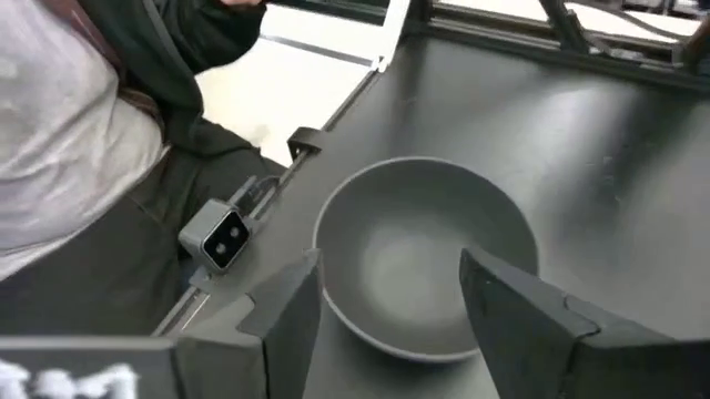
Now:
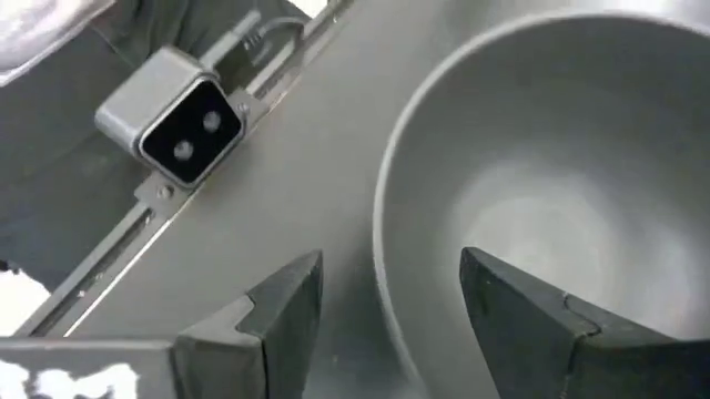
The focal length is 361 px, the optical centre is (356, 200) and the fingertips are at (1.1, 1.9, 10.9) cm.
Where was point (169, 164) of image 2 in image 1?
[214, 257]
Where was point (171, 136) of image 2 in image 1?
[215, 241]
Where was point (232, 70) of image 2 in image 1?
[243, 206]
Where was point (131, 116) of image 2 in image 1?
[198, 232]
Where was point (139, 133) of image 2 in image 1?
[202, 239]
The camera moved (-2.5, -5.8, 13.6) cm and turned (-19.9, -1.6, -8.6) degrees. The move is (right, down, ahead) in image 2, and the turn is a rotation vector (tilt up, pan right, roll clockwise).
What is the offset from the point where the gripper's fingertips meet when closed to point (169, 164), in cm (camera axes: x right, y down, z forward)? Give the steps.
Match in image 1: (214, 257)
Lens distortion: small
Without the rotation = (214, 257) rotated by (19.9, 1.6, 8.6) degrees = (226, 109)
Parallax in x = 226 − 169 = 57 px
Pixels from centre = 226 − 356 = -130 px
Depth = (focal length × move right − pixels from centre × move ahead) / parallax = (361 × (-2.5) − (-130) × 13.6) / 57 = (-902.5 − (-1768)) / 57 = 865.5 / 57 = 15.2 cm
Right of the camera = (x − centre x) × depth / focal length = (169 − 356) × 15.2 / 361 = -7.9 cm
Down from the camera = (y − centre y) × depth / focal length = (164 − 200) × 15.2 / 361 = -1.5 cm
From the fingertips = (right, down, depth) − fingertips = (-7.9, -1.5, 15.2) − (1.1, 1.9, 10.9) = (-9.0, -3.4, 4.3) cm
Would the fingertips close on that exact spot? no
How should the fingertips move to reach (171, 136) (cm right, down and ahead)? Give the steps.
Match in image 1: (215, 241)
Lens distortion: small
Without the rotation = (215, 241) rotated by (19.9, 1.6, 8.6) degrees = (227, 93)
Parallax in x = 227 − 171 = 56 px
Pixels from centre = 227 − 356 = -129 px
Depth = (focal length × move right − pixels from centre × move ahead) / parallax = (361 × (-2.5) − (-129) × 13.6) / 56 = (-902.5 − (-1754.4)) / 56 = 851.9 / 56 = 15.2 cm
Right of the camera = (x − centre x) × depth / focal length = (171 − 356) × 15.2 / 361 = -7.8 cm
Down from the camera = (y − centre y) × depth / focal length = (136 − 200) × 15.2 / 361 = -2.7 cm
From the fingertips = (right, down, depth) − fingertips = (-7.8, -2.7, 15.2) − (1.1, 1.9, 10.9) = (-8.9, -4.6, 4.3) cm
Would the fingertips close on that exact spot? no
